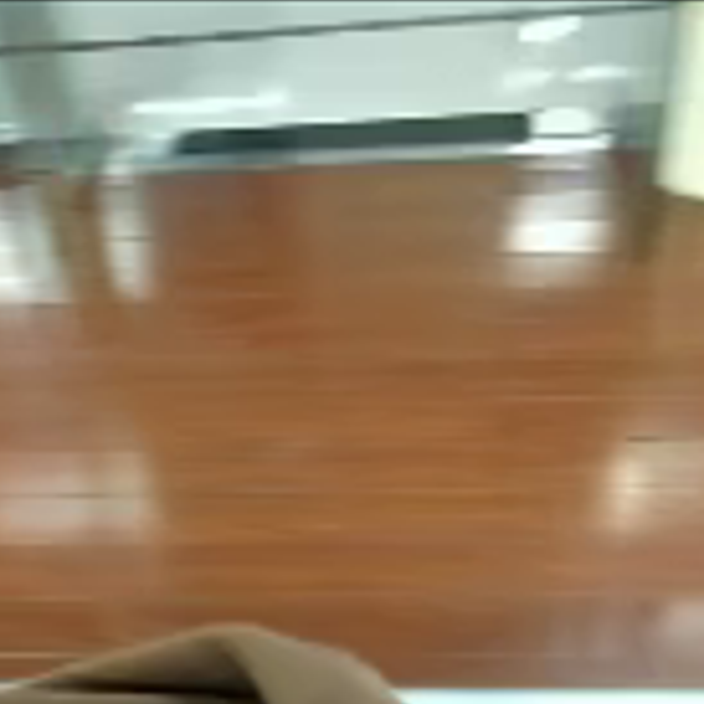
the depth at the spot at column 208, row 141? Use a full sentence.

Relative to the camera, the spot at column 208, row 141 sits at a depth of 1.34m.

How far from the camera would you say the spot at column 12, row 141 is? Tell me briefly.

The spot at column 12, row 141 sits 1.36m from the camera.

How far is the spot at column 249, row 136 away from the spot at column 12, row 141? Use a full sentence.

A straight line from the spot at column 249, row 136 to the spot at column 12, row 141 would be 0.27m long.

